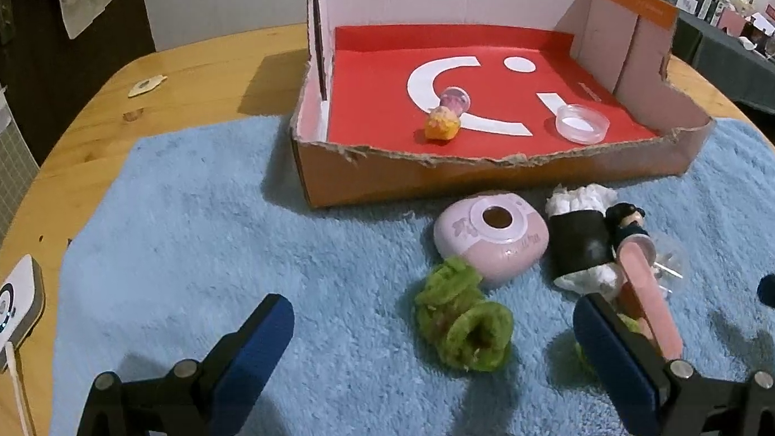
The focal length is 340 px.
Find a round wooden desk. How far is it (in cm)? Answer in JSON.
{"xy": [171, 75], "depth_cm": 30.0}
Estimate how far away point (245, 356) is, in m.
0.07
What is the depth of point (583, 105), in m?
0.27
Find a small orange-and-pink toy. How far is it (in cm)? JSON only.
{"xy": [445, 116], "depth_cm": 20.1}
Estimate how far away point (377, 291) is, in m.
0.15
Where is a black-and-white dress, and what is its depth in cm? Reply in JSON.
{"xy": [587, 243], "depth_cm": 15.2}
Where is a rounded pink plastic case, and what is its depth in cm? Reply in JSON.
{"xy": [489, 237], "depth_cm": 14.3}
